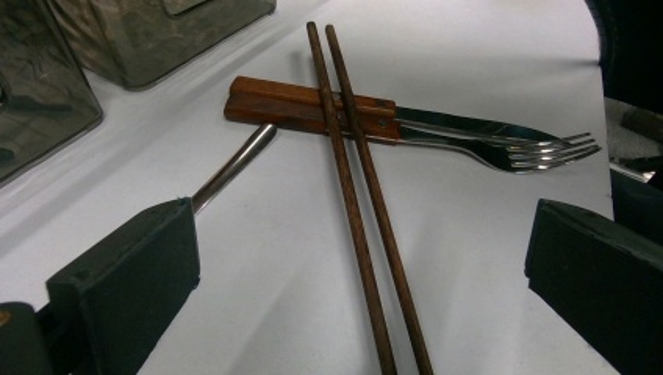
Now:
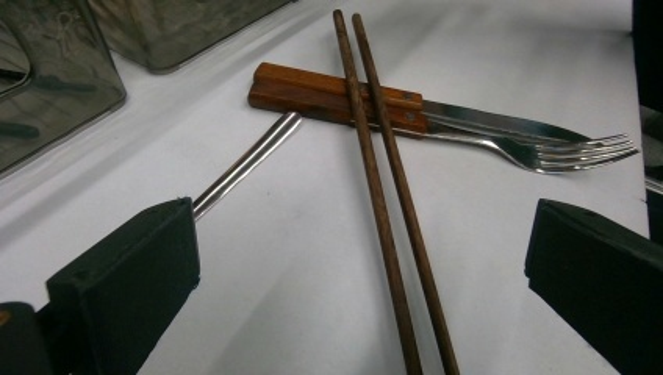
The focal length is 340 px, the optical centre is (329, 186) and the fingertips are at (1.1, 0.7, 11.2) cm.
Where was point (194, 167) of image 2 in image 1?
[172, 183]
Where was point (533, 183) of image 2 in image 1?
[505, 183]
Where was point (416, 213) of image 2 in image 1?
[390, 218]
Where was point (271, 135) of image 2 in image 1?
[248, 147]
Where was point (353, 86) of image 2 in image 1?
[326, 96]
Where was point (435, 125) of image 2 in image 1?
[408, 131]
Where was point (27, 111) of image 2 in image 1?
[1, 134]
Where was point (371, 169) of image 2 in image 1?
[344, 177]
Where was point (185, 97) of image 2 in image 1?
[161, 113]
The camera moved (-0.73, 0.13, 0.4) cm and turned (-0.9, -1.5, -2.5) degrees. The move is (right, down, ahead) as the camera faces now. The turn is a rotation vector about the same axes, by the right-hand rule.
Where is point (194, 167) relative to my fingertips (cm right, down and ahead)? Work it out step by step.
Match in image 1: (172, 183)
Lens distortion: small, but there's too little parallax to triangulate reliably
Depth ≈ 15.5 cm
Right of the camera = (x - centre x) * depth / focal length = (194 - 329) * 15.5 / 340 = -6.2 cm
Down from the camera = (y - centre y) * depth / focal length = (167 - 186) * 15.5 / 340 = -0.9 cm
Offset = (right, down, depth) - fingertips = (-6.2, -0.9, 15.5) - (1.1, 0.7, 11.2) = (-7.3, -1.6, 4.3) cm
Between the fingers? no
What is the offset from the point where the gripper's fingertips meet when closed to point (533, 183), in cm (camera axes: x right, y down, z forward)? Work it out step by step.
Match in image 1: (505, 183)
Lens distortion: small, but there's too little parallax to triangulate reliably
Depth ≈ 17.2 cm
Right of the camera = (x - centre x) * depth / focal length = (533 - 329) * 17.2 / 340 = 10.3 cm
Down from the camera = (y - centre y) * depth / focal length = (183 - 186) * 17.2 / 340 = -0.2 cm
Offset = (right, down, depth) - fingertips = (10.3, -0.2, 17.2) - (1.1, 0.7, 11.2) = (9.2, -0.9, 6.0) cm
Between the fingers? no
